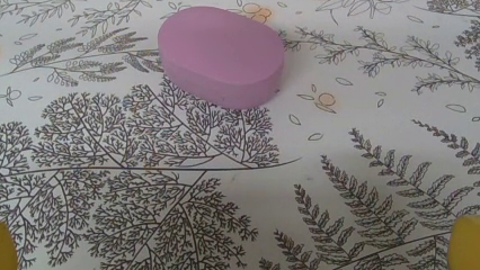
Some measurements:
<question>Where is the table cover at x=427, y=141 left-right relative to the gripper fingers, and how far? Give it in centimetres.</question>
<answer>Right 8.6 cm.</answer>
<question>side-to-side offset of the pink charging case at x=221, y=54 from fingertips
Give it in centimetres.</question>
<answer>Left 0.3 cm.</answer>
<question>How far forward of the tool tip is the pink charging case, along the tool axis? Give it in centimetres.</question>
<answer>About 11.0 cm.</answer>
